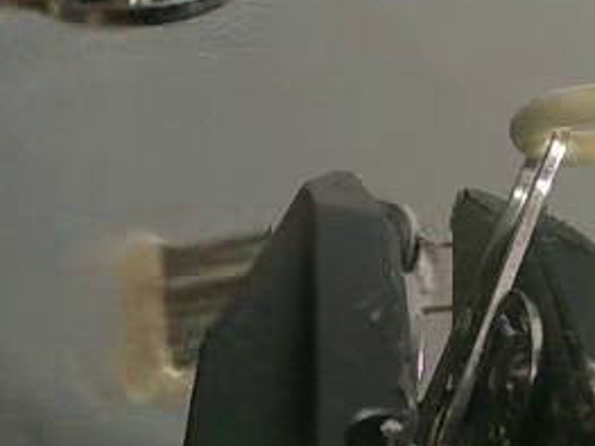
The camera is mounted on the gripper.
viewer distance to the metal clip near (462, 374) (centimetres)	8.0
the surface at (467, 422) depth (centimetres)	7.9
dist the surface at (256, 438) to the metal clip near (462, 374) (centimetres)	2.2
